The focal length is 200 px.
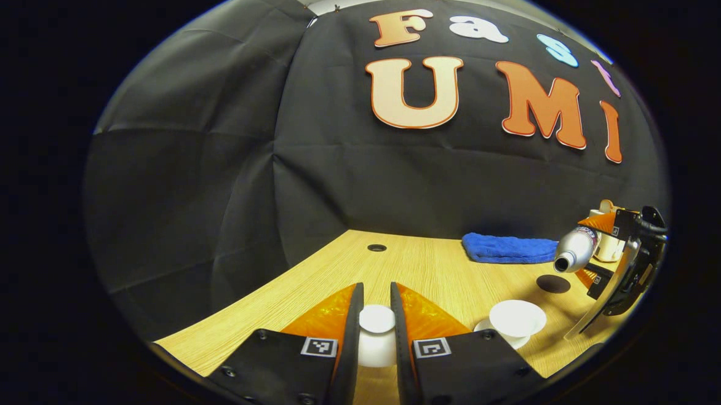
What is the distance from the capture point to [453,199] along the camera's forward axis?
0.584 meters

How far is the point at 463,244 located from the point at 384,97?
0.619 metres

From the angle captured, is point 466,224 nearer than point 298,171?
Yes

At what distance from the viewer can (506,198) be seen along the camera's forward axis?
20.26 inches

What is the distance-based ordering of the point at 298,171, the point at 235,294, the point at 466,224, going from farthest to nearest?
the point at 298,171, the point at 466,224, the point at 235,294

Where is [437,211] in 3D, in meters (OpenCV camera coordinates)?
(0.254, 0.034, 0.613)

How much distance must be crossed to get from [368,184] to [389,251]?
0.263 meters

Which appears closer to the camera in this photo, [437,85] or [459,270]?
[459,270]

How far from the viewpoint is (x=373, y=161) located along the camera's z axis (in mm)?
636

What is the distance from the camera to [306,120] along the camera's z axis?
2.086ft

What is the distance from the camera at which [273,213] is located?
66.1cm

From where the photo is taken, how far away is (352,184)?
0.676 m

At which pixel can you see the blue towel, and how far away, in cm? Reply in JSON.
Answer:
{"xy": [508, 249], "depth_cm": 43.2}

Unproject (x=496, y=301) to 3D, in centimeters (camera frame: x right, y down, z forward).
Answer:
(24.7, 20.8, 25.4)

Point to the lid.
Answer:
[376,319]

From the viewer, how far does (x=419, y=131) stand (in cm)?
56.7

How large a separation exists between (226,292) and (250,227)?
0.846 ft

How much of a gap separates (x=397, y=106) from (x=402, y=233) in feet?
1.633

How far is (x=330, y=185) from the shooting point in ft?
2.241
